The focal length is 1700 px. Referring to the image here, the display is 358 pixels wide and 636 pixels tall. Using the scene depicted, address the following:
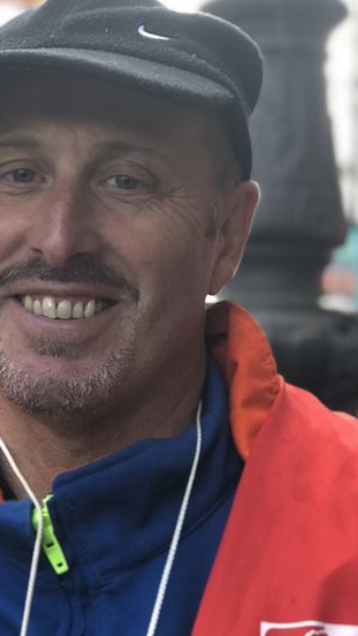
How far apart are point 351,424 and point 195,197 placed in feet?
1.27

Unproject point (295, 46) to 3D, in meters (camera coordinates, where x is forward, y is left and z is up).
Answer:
(3.92, -0.26, 0.62)

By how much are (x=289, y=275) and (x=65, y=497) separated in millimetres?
1895

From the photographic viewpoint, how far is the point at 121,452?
6.96 ft

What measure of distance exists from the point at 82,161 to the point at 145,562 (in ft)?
1.68

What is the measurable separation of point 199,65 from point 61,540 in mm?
620

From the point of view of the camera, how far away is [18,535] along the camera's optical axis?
212 centimetres

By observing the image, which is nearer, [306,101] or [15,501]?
[15,501]

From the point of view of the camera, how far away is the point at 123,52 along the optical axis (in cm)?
211

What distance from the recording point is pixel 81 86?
84.8 inches

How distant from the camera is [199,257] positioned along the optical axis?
2.24 metres

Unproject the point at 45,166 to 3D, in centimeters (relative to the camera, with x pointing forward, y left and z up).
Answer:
(217, 17, 19)

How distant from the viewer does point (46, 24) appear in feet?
7.06

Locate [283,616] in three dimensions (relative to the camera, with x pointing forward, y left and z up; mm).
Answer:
(2036, -126, -360)

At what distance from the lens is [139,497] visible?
2.13m

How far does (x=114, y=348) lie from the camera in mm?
2146

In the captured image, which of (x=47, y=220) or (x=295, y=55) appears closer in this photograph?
(x=47, y=220)

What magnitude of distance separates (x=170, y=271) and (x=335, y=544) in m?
0.41

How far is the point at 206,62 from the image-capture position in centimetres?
217

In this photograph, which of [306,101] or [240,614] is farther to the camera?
[306,101]

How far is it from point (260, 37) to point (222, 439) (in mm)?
1874
